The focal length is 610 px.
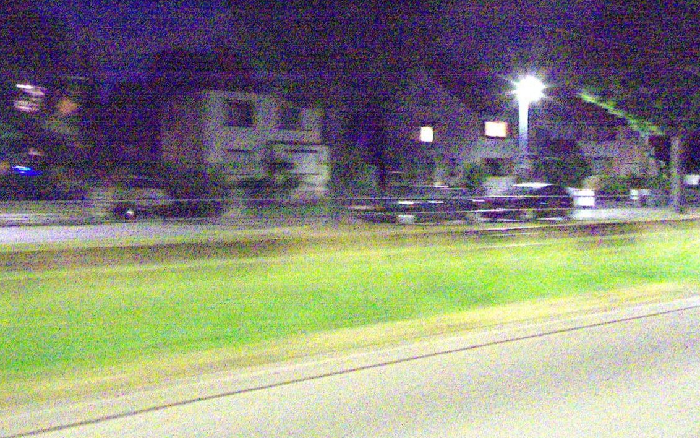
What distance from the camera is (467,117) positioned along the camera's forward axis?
4454cm

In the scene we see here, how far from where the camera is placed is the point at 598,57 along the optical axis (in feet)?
96.8

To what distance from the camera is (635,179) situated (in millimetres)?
45400

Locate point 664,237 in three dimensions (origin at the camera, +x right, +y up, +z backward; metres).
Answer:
(4.72, -0.24, -10.07)

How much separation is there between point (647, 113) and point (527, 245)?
24034mm

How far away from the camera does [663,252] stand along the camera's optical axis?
9840 mm

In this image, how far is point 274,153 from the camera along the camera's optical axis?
114 feet

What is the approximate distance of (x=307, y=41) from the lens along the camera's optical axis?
1729cm

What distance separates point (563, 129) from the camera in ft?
164

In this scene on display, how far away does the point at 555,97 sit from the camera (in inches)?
2022

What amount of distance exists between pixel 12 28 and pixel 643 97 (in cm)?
2714

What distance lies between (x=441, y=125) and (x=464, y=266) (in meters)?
40.8

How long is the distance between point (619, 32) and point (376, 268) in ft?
86.0

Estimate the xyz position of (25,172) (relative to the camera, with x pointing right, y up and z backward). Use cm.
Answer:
(-1052, 139, -1850)

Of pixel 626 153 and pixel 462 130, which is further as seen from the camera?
pixel 626 153

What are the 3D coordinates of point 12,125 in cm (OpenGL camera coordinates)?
(-1102, 289, -1853)

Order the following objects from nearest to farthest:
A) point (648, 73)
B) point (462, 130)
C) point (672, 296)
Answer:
point (672, 296) < point (648, 73) < point (462, 130)

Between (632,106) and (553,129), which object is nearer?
(632,106)

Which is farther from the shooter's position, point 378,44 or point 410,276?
point 378,44

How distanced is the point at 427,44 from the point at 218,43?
22.0m

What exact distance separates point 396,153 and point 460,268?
44.9 m

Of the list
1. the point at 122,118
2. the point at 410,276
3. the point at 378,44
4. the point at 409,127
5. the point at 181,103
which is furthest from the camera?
the point at 122,118

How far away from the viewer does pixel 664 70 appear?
27.6m
